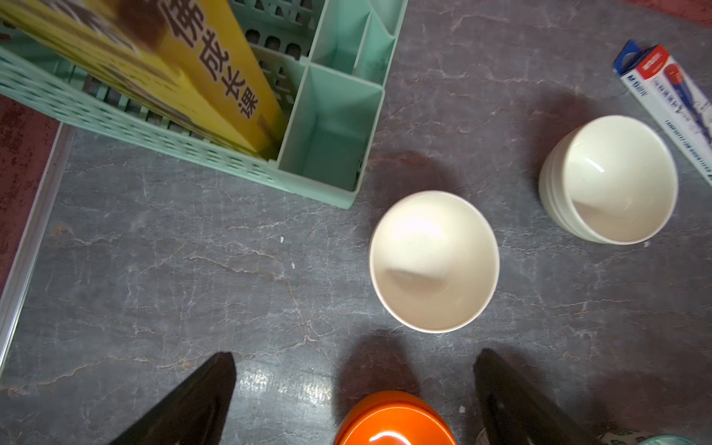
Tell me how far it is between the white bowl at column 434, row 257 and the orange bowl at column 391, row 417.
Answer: I'd say 14.6 centimetres.
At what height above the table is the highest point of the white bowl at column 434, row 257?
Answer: It reaches 5.8 centimetres.
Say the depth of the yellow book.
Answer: 10.3 centimetres.
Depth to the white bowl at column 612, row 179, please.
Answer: Approximately 27.4 centimetres.
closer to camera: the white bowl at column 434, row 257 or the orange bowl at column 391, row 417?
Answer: The orange bowl is closer.
